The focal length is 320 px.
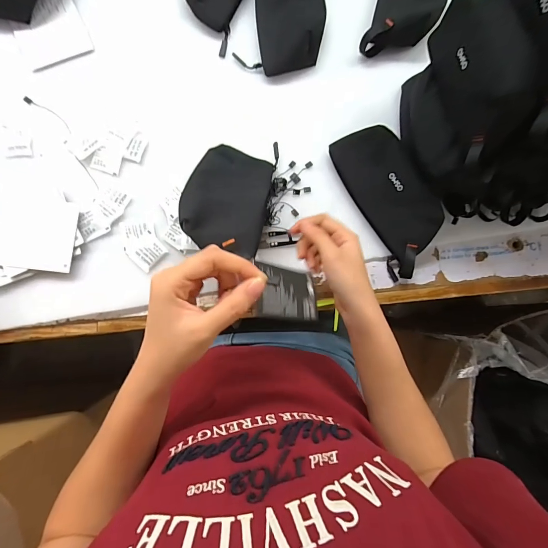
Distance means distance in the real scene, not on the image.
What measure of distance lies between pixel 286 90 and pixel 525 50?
291mm

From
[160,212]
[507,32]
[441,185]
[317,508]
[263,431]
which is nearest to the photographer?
[317,508]

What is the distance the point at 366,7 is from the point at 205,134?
318 millimetres

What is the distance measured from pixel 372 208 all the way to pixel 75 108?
43.4 cm

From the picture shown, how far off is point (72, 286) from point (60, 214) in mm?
95

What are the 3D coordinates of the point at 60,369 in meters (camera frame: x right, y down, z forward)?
(-0.811, 0.363, 1.237)

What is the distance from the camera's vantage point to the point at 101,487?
27.2 centimetres

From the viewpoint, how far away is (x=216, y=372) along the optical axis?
365mm

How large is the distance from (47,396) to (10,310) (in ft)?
3.330

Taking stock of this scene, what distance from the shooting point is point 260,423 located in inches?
11.51

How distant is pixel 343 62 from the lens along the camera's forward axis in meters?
0.496

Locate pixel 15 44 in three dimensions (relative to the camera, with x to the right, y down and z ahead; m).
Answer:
(-0.358, -0.317, 0.456)

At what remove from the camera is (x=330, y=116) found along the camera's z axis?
0.487 meters

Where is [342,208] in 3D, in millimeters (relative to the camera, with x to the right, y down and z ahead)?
(98, -94, 464)

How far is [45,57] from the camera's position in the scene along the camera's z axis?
1.506 ft

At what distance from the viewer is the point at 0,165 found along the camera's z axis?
434mm

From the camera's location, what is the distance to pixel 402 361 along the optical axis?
35.3 centimetres

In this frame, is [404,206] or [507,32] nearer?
[507,32]

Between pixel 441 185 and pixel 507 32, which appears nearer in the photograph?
pixel 507 32

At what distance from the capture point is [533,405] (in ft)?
2.725

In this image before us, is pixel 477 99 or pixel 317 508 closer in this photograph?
pixel 317 508

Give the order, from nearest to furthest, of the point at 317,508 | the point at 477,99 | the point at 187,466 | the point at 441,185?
1. the point at 317,508
2. the point at 187,466
3. the point at 477,99
4. the point at 441,185

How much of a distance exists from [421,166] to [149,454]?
0.439m
